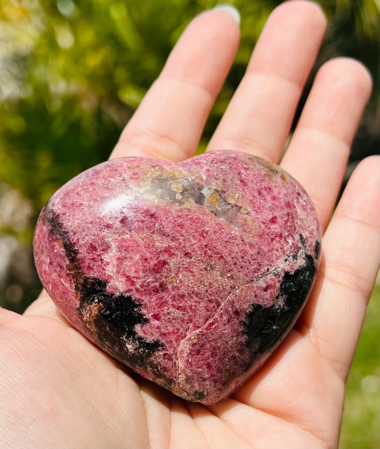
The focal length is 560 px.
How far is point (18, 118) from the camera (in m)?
0.199
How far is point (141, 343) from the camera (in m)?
0.138
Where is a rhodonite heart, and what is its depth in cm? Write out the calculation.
Location: (182, 266)
Endpoints: (34, 250), (314, 277)
Size in the image = √((314 - 34)² + (277 - 250)²) = 281 px
True size ≈ 7.0 cm
Depth = focal length × true size / size in the image = 560 × 7.0 / 281 = 14.0 cm
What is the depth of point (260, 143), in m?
0.182
